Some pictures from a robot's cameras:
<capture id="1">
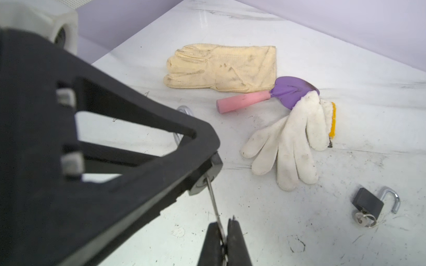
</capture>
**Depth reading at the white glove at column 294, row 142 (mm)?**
288 mm

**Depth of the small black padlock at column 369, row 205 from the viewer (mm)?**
239 mm

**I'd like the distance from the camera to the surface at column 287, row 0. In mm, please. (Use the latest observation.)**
466 mm

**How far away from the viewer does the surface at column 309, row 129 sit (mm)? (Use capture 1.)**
298 mm

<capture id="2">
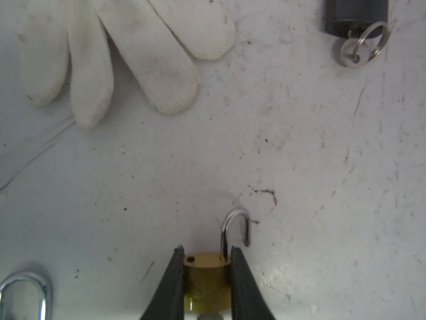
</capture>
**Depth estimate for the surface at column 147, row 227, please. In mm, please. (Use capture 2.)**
103 mm

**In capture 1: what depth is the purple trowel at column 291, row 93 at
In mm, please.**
321 mm

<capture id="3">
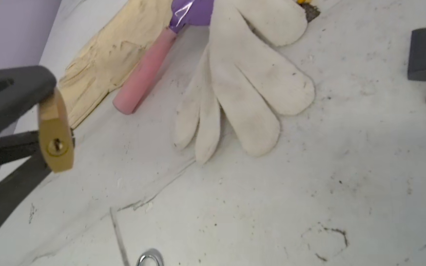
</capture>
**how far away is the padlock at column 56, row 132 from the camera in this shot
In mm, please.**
109 mm

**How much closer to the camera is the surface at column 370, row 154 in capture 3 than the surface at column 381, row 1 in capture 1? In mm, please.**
116 mm

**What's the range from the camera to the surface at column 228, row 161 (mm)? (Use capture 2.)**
106 mm

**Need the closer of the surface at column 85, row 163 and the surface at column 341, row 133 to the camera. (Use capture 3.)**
the surface at column 341, row 133

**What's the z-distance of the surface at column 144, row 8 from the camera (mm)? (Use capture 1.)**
510 mm

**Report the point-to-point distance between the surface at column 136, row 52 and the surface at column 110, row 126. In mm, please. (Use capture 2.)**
42 mm

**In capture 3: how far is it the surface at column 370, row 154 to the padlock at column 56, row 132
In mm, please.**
188 mm

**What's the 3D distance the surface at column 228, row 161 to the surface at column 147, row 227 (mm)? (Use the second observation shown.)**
59 mm

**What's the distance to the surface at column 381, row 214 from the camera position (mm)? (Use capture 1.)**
242 mm

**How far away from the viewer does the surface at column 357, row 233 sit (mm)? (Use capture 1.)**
235 mm

